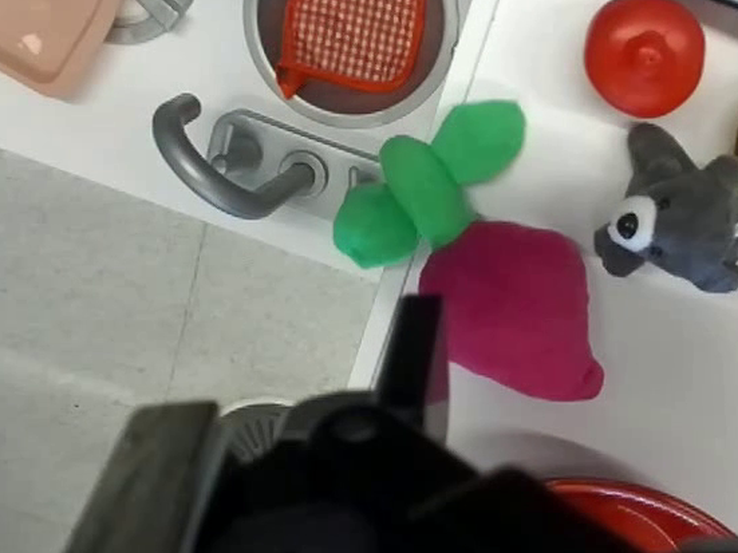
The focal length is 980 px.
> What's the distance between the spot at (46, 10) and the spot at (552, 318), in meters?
About 0.574 m.
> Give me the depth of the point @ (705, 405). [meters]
About 0.370 m.
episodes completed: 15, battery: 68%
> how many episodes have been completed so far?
15 episodes
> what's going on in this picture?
a dark gripper hangs over a white surface with a pink and green plush beet-like toy, a gray stuffed animal and some red items, next to a toy-looking sink with a gray faucet.
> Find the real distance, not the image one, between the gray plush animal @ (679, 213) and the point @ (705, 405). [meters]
About 0.104 m.
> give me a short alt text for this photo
a robot gripper above soft toys and a play sink, seen from overhead.
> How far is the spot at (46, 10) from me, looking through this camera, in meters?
About 0.775 m.
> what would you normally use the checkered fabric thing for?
holding hot pots or pans
